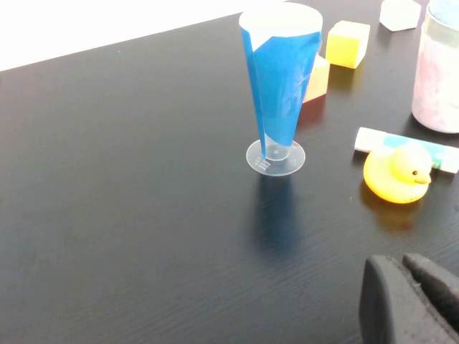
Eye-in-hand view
Q: If the image were mirrored left-to-right, which side would the light blue tumbler at pixel x=281, y=32 be on relative to the white cube at pixel x=400, y=14, right or left?
A: Right
Q: Hit the white cube at pixel x=400, y=14 from its right side, as seen in the image: would it move toward the picture's middle?
A: Yes
Q: If I poke the yellow cube at pixel x=348, y=37 on its right side, will it slide toward the centre of the photo?
A: Yes
